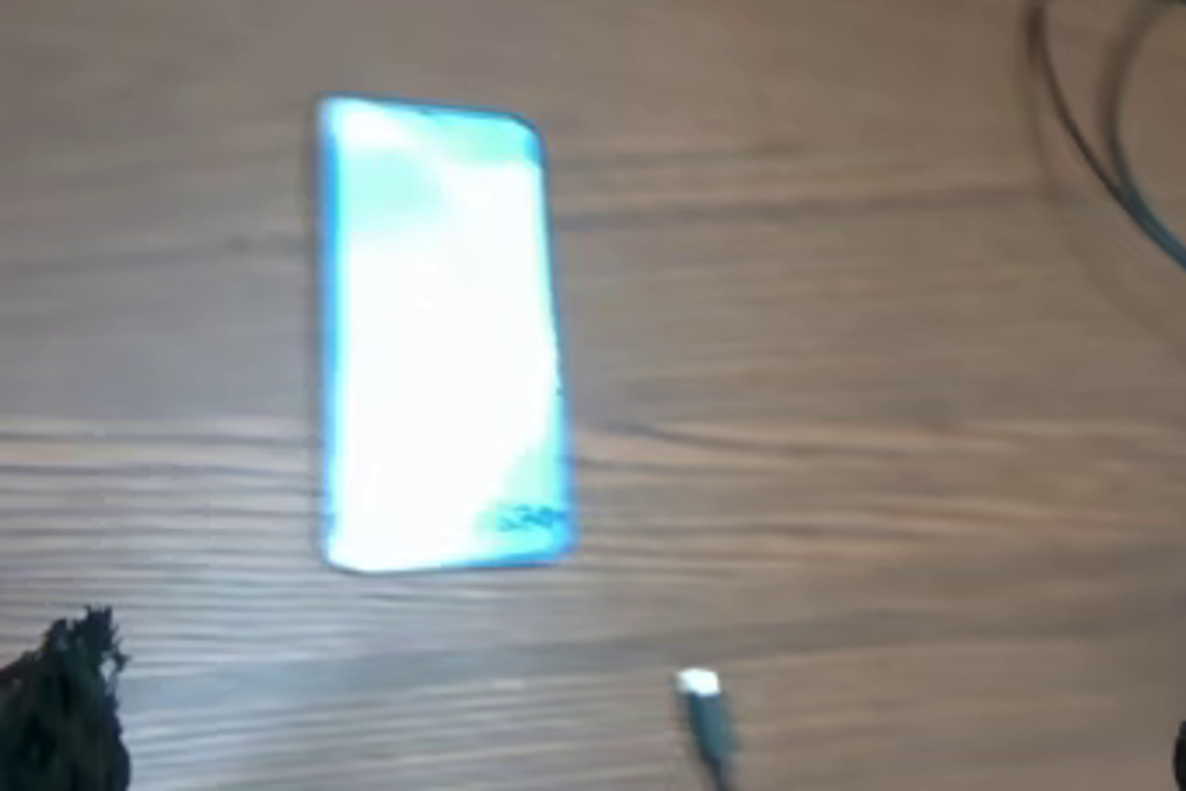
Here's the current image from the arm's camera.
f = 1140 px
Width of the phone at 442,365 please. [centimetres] 7.8
